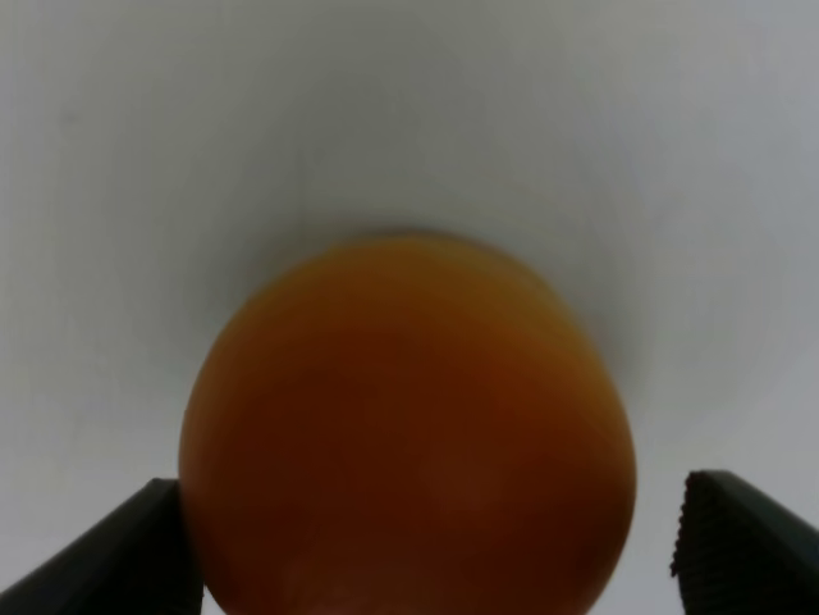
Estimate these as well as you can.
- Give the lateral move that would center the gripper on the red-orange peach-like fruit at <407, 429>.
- 5 millimeters left
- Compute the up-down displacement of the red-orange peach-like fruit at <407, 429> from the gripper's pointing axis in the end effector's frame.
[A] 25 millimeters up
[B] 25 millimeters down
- [A]
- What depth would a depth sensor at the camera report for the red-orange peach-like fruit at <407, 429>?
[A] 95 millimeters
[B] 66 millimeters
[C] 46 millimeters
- [A]
